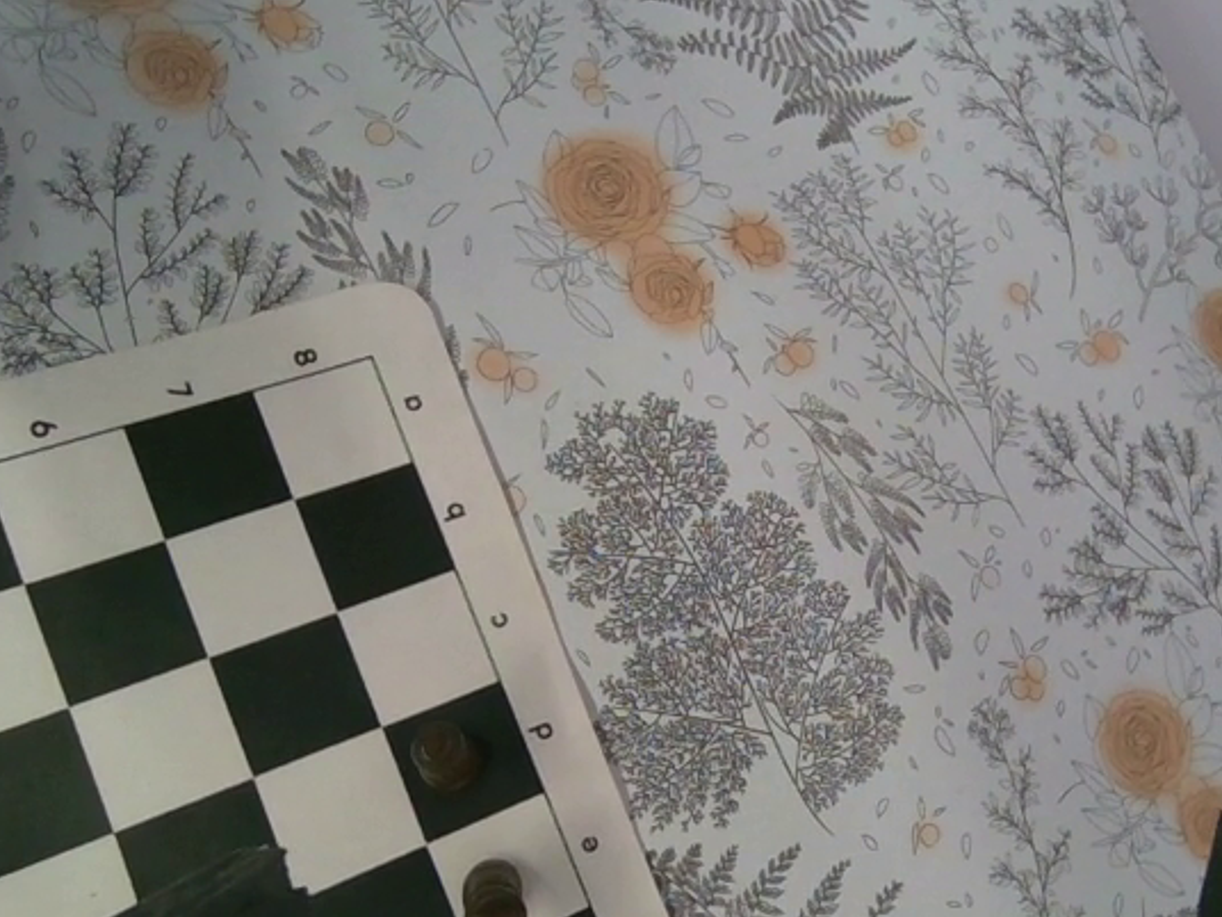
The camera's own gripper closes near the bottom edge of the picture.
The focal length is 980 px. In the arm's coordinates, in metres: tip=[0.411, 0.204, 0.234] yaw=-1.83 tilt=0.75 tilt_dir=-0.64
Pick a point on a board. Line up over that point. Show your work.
Board: pixel (158, 566)
Where the gripper would land: (553, 827)
Gap right in the image ≈ -0.117 m
Gap up in the image ≈ 0.074 m
Image right, in the arm's axes = (cos(yaw), sin(yaw)) = (cos(-1.83), sin(-1.83)) = (-0.256, -0.967)
Image up, in the arm's axes = (-sin(yaw), cos(yaw)) = (0.967, -0.256)
Move = gap right · image right + gap up · image up = -0.117 · (-0.256, -0.967) + 0.074 · (0.967, -0.256) = (0.102, 0.094) m
Target = tip + move = (0.411, 0.204) + (0.102, 0.094) = (0.513, 0.298) m
Length of the move = √(0.102² + 0.094²) = 0.139 m
Lined up already (within 0.02 m)? 0.139 ≥ 0.02, so no
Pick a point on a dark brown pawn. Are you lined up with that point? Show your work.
Dark brown pawn: pixel (493, 886)
Where the gripper would land: (553, 827)
Gap right in the image ≈ -0.018 m
Gap up in the image ≈ -0.014 m
Image right, in the arm's axes = (cos(yaw), sin(yaw)) = (cos(-1.83), sin(-1.83)) = (-0.256, -0.967)
Image up, in the arm's axes = (-sin(yaw), cos(yaw)) = (0.967, -0.256)
Move = gap right · image right + gap up · image up = -0.018 · (-0.256, -0.967) + (-0.014) · (0.967, -0.256) = (-0.009, 0.021) m
Target = tip + move = (0.411, 0.204) + (-0.009, 0.021) = (0.402, 0.225) m
Length of the move = √((-0.009)² + 0.021²) = 0.023 m
Lined up (within 0.02 m)? 0.023 ≥ 0.02, so no
